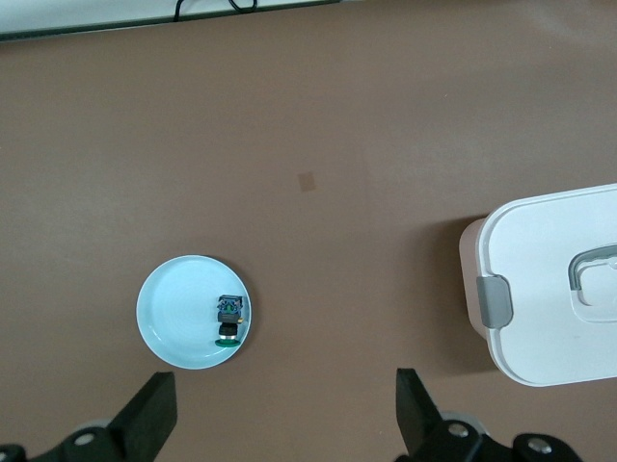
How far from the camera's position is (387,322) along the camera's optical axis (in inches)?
23.94

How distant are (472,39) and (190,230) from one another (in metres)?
0.549

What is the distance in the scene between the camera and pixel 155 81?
601 millimetres

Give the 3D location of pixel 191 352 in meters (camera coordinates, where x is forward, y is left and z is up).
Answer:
(0.610, 0.197, -0.193)

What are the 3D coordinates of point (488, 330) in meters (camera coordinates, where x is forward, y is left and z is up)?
(0.463, -0.220, -0.119)

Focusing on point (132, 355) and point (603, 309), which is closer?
point (603, 309)

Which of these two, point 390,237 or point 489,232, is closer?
point 489,232

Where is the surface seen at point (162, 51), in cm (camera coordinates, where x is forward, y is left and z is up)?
(59.9, 24.1, 29.8)

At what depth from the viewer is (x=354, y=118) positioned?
60.0 centimetres

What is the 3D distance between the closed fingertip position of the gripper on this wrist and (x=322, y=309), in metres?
0.449

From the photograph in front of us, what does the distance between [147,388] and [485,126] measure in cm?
62.0

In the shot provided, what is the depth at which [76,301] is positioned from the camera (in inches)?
24.11

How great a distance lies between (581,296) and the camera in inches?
17.65

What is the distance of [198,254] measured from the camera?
0.609 m

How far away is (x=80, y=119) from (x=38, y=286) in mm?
284

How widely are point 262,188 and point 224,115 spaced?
0.439ft

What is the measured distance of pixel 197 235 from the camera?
608 mm

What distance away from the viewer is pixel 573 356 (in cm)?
45.1

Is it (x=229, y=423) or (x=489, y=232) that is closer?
(x=489, y=232)

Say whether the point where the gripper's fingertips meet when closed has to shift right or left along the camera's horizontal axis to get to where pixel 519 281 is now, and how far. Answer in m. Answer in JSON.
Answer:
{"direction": "right", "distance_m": 0.262}

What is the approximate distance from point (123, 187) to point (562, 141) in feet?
2.345

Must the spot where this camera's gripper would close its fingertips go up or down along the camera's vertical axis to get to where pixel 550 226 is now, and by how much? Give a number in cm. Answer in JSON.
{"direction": "up", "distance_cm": 7.2}

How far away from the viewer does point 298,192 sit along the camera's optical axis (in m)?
0.604

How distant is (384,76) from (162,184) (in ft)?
1.307

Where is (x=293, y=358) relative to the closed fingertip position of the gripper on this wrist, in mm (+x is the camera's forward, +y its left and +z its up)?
(447, 19, -140)
